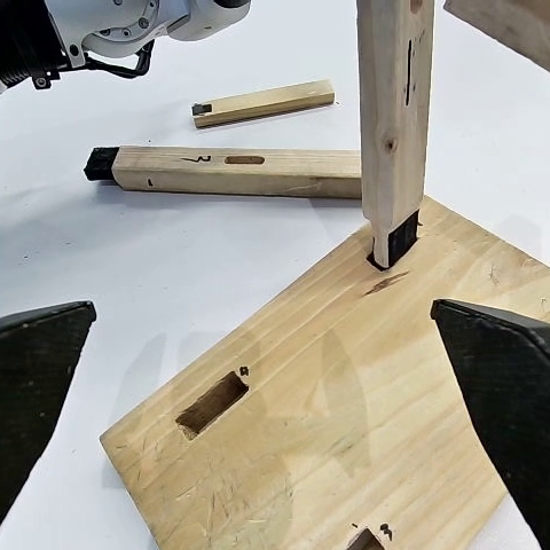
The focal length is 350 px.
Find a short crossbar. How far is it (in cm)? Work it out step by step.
Location: (264, 104)
Endpoints: (193, 117), (334, 90)
Size in the image = √((334 − 193)² + (117 − 90)²) = 144 px
Actual size ≈ 13.4 cm
Depth = focal length × actual size / size in the image = 350 × 13.4 / 144 = 32.6 cm
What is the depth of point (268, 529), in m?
0.142
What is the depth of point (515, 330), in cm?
6.9
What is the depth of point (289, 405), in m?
0.168
